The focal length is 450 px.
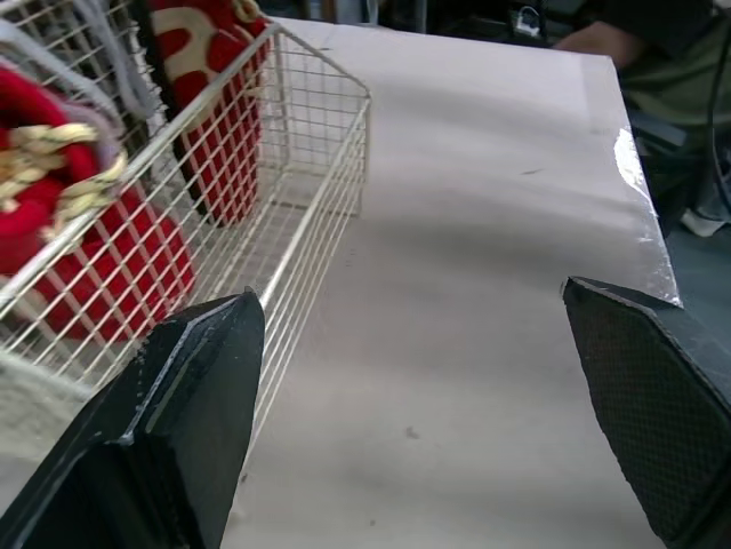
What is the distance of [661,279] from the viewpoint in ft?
1.108

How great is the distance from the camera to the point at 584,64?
1.956 ft

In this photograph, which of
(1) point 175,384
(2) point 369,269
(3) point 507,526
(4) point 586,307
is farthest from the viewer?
(2) point 369,269

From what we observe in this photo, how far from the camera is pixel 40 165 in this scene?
15.2cm

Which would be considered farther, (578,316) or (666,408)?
(578,316)

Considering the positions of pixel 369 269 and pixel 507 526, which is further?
pixel 369 269

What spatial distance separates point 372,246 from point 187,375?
0.965 feet

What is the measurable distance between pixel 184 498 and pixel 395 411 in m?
0.211

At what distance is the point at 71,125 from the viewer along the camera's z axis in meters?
0.152

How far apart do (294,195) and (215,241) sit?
0.249 feet

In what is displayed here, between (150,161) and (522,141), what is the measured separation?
0.383 meters

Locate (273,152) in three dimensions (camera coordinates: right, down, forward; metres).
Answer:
(-0.081, -0.101, 0.379)

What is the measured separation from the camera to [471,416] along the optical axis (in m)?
0.260

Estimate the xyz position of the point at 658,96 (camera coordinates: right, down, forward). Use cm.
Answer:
(53.7, -32.8, 83.0)

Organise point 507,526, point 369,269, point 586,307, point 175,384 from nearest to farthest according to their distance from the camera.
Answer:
point 175,384 → point 586,307 → point 507,526 → point 369,269

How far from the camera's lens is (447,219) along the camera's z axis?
377 mm

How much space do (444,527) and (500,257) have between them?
198mm

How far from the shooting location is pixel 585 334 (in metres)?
0.092

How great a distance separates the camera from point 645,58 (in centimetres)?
81.5

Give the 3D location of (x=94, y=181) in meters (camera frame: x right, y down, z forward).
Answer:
(-0.097, -0.032, 0.157)

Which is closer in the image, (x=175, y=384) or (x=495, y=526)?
(x=175, y=384)

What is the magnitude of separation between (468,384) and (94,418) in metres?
0.242

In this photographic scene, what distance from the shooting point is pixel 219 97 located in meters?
0.259
